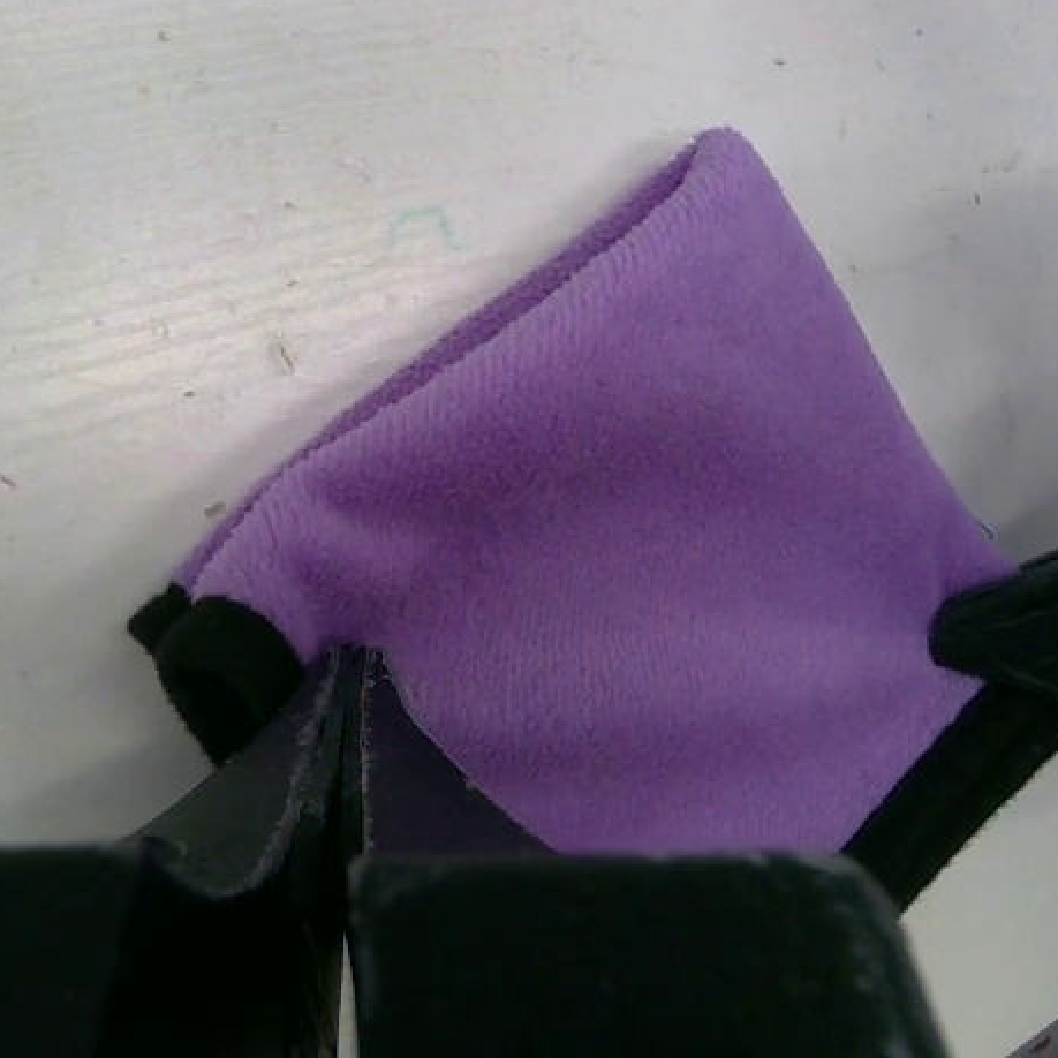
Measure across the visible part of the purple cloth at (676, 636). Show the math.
True size ≈ 12.9 cm
Edge pixels: (445, 338), (838, 844)
Size in the image = √((838 − 445)² + (844 − 338)²) = 641 px
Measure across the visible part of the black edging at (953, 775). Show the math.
True size ≈ 2.0 cm
Edge pixels: (926, 750), (993, 813)
Size in the image = √((993 − 926)² + (813 − 750)²) = 92 px
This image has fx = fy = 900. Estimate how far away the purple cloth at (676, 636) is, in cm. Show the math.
Depth = focal length × true size / size in the image = 900 × 12.9 / 641 = 18.1 cm
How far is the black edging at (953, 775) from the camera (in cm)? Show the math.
Depth = focal length × true size / size in the image = 900 × 2.0 / 92 = 19.6 cm
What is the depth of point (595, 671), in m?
0.162
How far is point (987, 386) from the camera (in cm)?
22.1
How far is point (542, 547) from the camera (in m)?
0.162
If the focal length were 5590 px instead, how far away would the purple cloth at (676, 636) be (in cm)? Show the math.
Depth = focal length × true size / size in the image = 5590 × 12.9 / 641 = 112.5 cm
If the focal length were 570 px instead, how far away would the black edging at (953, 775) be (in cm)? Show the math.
Depth = focal length × true size / size in the image = 570 × 2.0 / 92 = 12.4 cm
